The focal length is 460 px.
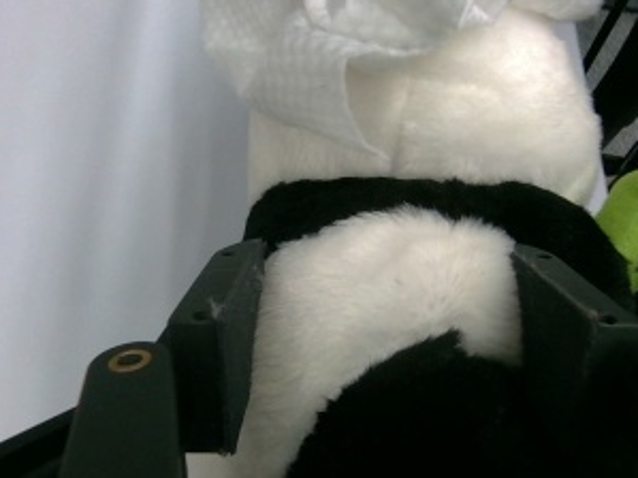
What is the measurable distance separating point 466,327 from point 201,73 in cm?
22.1

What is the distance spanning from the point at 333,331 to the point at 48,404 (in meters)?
0.176

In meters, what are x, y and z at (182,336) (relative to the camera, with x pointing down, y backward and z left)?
(0.015, -0.071, 0.021)

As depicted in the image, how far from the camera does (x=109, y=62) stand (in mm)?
252

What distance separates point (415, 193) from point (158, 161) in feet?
0.579

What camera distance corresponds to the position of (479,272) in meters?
0.091

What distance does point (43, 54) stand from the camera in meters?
0.249

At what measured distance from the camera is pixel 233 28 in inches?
5.03

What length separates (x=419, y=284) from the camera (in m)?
0.089

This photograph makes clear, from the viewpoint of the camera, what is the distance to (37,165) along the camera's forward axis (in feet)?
0.764

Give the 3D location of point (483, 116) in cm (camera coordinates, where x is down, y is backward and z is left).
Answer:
(-3.2, -11.9, -4.3)

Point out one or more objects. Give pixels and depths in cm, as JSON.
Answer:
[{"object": "panda", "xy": [389, 284], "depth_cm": 8.9}, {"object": "wipe", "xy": [336, 52], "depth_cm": 10.8}]

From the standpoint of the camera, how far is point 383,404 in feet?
0.267

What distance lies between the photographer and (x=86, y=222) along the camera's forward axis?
0.228 meters

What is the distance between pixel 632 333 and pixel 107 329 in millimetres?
208

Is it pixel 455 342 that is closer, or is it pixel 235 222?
pixel 455 342

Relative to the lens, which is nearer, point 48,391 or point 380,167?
point 380,167
